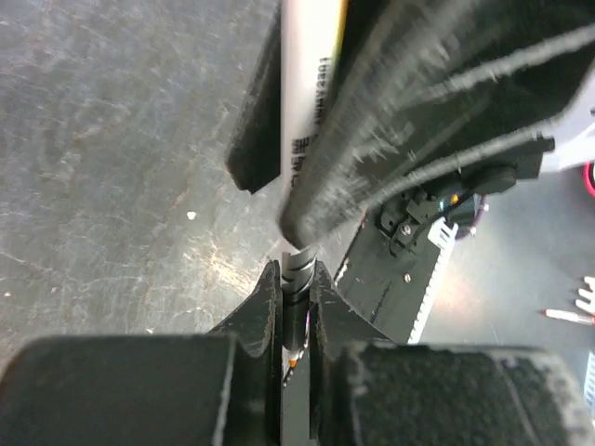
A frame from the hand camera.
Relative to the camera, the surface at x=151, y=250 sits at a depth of 29.3cm.
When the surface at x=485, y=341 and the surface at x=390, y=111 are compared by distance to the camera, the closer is the surface at x=390, y=111.
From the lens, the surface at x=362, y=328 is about 8.6cm away.
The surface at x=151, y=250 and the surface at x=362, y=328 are 24.8cm apart.
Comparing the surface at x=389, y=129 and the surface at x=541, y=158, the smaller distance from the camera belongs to the surface at x=389, y=129.
